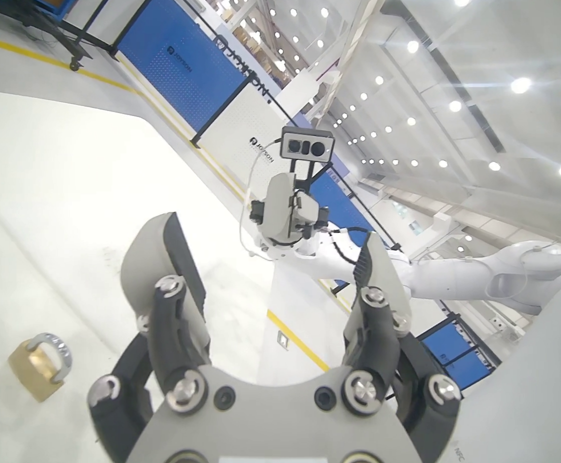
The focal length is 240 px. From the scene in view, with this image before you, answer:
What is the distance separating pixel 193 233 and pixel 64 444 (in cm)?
37.5

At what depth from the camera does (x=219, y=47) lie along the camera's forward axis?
2913 millimetres

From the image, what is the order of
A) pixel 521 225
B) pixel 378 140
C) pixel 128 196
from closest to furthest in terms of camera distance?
pixel 128 196 → pixel 521 225 → pixel 378 140

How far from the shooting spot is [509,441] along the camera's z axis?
0.269 meters

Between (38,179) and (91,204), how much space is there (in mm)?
66

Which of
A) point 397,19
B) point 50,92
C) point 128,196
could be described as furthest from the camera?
point 397,19

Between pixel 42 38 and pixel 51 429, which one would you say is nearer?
pixel 51 429

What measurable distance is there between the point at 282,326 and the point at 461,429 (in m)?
1.908

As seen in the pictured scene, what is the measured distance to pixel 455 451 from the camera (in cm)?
29.7

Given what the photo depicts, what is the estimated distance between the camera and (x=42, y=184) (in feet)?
0.942

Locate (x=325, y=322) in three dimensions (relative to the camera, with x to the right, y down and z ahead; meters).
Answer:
(0.566, 1.140, 2.963)

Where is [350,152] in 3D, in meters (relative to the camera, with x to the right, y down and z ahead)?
(2.077, -2.326, 7.068)

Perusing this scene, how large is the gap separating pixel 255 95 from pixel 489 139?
15.769ft

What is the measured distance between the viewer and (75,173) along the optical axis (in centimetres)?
34.4

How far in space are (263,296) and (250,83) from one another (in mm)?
2985

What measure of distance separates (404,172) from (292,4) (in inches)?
212.38

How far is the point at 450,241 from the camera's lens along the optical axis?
19.268 feet

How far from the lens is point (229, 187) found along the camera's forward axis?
10.464 ft

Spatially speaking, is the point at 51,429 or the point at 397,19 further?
the point at 397,19

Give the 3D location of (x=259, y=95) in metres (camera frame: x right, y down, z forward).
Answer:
(-0.258, -1.654, 2.886)

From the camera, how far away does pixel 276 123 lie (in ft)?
9.843

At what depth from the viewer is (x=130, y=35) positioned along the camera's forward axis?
8.781 feet
